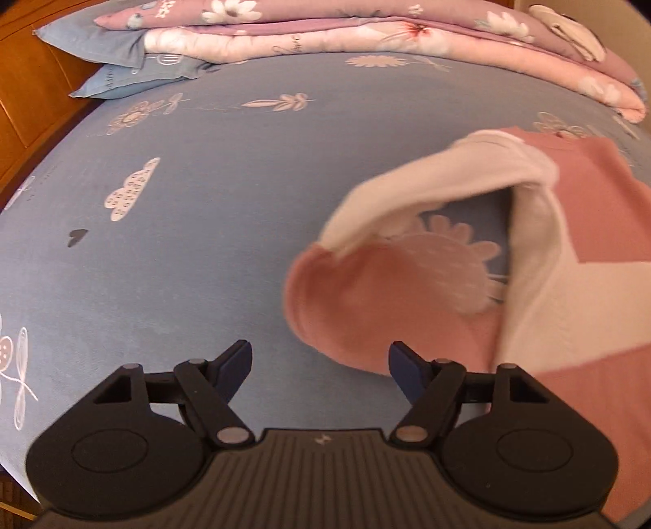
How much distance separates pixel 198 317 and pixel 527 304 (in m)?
0.279

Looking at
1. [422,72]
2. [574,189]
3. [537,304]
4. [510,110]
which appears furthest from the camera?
[422,72]

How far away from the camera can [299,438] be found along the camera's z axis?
0.191 feet

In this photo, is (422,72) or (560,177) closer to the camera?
(560,177)

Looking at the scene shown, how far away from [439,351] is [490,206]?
0.580 feet

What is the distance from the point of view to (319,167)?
34.0 cm

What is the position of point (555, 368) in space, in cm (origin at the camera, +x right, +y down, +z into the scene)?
(18.9, 7.7, 18.4)

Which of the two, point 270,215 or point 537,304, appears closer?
point 537,304

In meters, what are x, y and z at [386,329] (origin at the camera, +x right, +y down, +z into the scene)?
(0.045, 0.039, 0.209)

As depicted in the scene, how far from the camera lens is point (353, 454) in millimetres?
54

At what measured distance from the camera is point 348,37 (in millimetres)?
608

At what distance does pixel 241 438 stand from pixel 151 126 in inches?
24.93

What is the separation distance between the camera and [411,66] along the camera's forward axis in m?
0.558

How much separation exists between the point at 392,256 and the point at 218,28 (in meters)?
0.827

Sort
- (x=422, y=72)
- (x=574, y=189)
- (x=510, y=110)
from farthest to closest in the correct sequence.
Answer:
(x=422, y=72), (x=510, y=110), (x=574, y=189)

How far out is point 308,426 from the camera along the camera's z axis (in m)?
0.190

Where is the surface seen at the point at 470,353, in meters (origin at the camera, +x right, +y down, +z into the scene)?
(0.109, 0.059, 0.199)

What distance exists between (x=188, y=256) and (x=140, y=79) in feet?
2.456

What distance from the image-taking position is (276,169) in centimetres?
34.6

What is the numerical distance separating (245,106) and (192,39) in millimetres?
446

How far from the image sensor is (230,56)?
66.2 cm

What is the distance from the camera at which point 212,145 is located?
400 mm

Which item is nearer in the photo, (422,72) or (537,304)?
(537,304)
